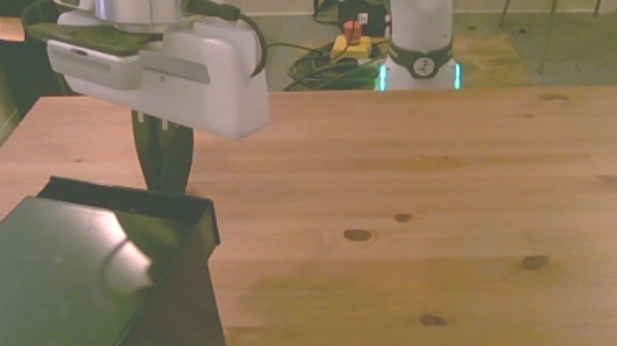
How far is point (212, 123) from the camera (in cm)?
46.8
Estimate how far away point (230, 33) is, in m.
0.451
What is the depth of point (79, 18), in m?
0.499
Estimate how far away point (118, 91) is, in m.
0.515
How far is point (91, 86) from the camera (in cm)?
53.3
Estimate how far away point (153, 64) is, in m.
0.488
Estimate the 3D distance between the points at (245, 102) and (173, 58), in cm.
6.8
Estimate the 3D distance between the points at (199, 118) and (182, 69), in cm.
3.8
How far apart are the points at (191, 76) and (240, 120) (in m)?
0.051
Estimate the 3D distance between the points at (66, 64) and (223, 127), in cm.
17.4
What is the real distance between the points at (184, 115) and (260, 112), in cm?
5.9
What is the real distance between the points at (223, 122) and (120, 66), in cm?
10.8
